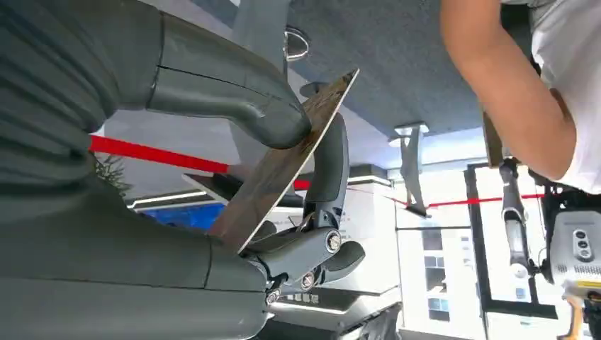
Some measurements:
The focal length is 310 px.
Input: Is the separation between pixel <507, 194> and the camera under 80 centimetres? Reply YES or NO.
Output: NO
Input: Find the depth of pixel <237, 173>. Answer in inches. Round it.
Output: Its depth is about 46 inches.
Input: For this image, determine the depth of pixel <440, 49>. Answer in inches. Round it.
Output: I'd estimate 75 inches.
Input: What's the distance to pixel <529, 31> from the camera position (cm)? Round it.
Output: It's 71 centimetres away.
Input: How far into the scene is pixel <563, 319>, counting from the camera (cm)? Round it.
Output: The camera is 134 centimetres from pixel <563, 319>.
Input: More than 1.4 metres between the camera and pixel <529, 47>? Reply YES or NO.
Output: NO
